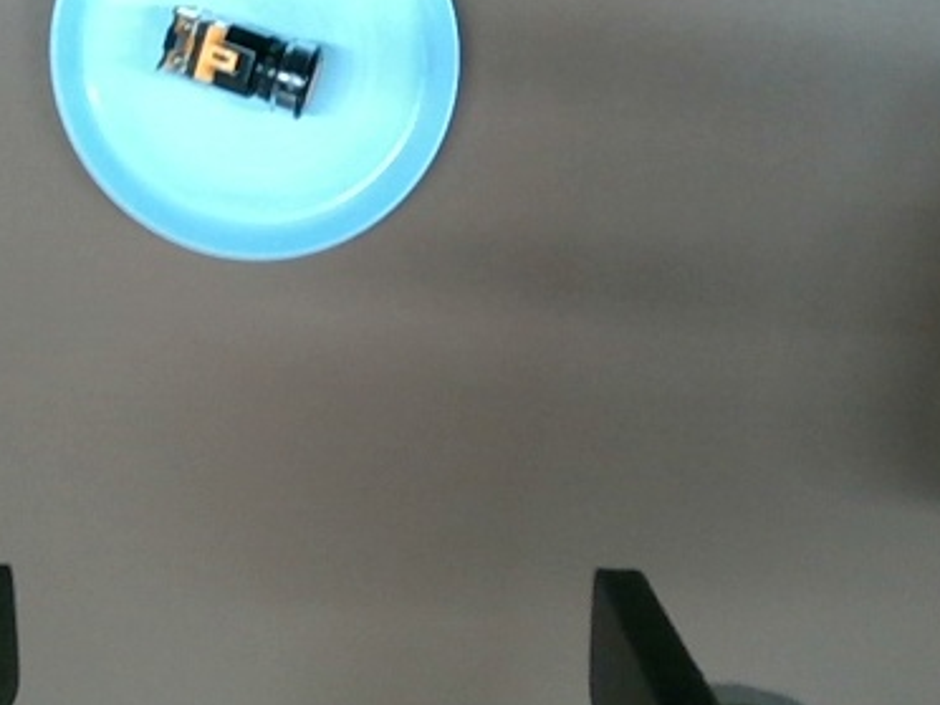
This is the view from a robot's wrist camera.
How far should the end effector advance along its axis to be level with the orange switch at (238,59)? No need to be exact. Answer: 27 cm.
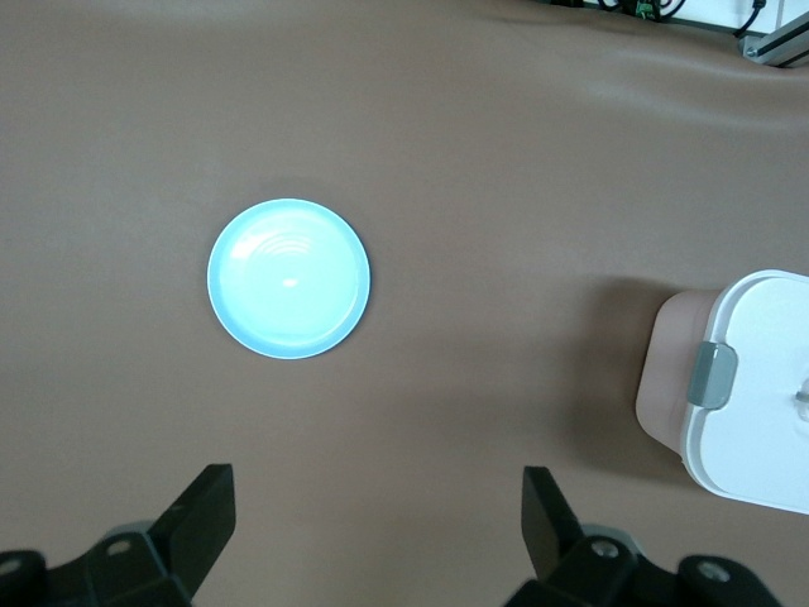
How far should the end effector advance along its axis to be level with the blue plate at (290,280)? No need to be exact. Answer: 42 cm.
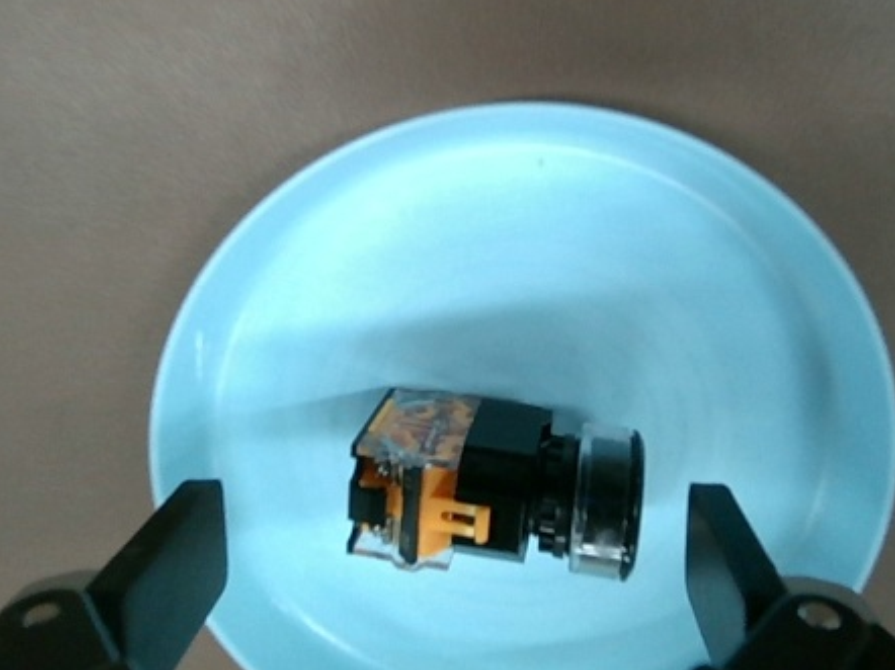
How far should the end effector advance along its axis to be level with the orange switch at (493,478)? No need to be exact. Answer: 1 cm.
